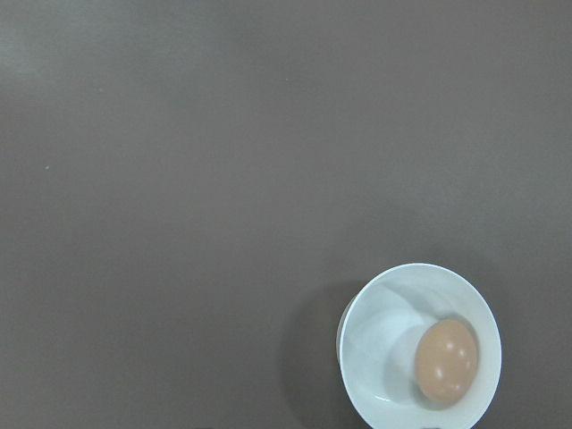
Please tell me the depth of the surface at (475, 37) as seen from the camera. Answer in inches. The surface at (475, 37) sits about 15.0 in away.
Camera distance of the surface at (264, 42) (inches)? The surface at (264, 42) sits about 13.5 in away.
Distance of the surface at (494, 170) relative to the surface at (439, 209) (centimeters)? The distance is about 6.6 cm.
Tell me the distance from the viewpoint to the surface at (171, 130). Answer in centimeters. Roughly 31.7 cm from the viewpoint.
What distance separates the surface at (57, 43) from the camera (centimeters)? Roughly 31.4 cm from the viewpoint.
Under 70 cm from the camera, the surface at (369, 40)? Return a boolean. True
